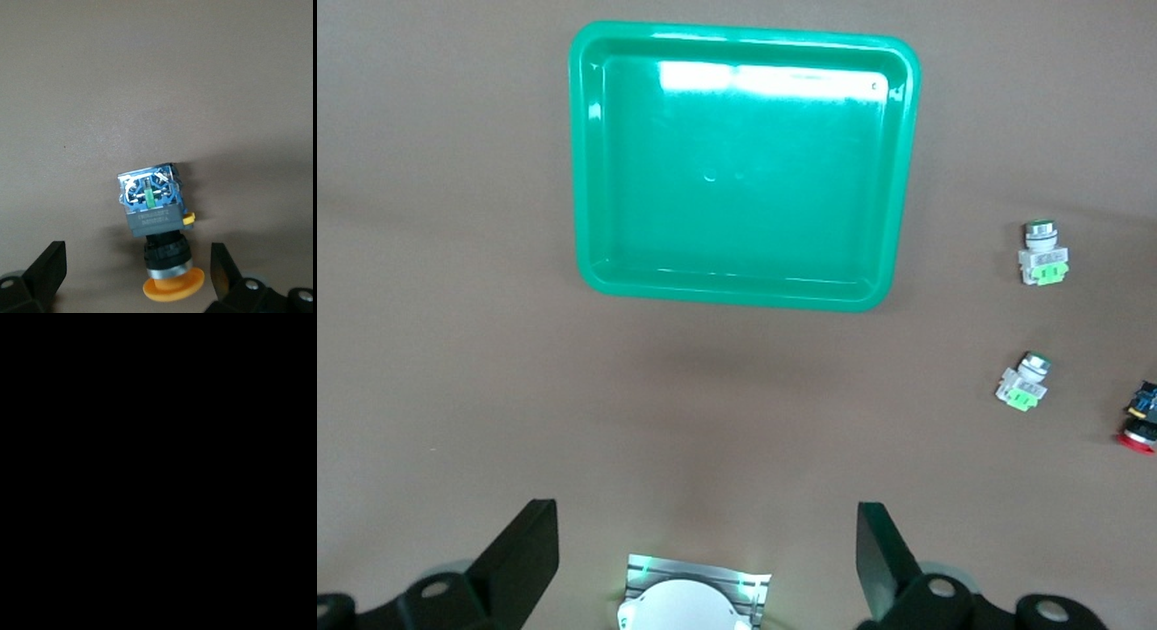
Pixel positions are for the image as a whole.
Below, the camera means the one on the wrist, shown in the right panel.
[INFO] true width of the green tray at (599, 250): 13.0 in
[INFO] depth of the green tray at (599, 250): 21.6 in
